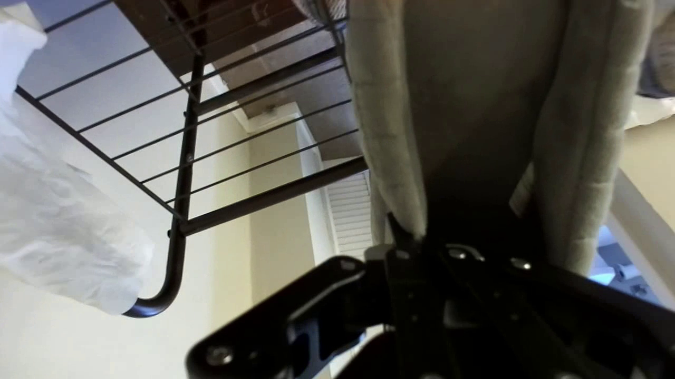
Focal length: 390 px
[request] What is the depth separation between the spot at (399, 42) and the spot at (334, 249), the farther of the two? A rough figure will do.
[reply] 5 feet
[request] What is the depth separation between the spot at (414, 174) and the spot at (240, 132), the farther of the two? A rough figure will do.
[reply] 5 feet
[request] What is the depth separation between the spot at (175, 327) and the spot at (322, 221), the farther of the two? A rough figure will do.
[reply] 2 feet
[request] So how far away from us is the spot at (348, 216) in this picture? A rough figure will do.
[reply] 5 feet
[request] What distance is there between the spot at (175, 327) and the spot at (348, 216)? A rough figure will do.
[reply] 3 feet
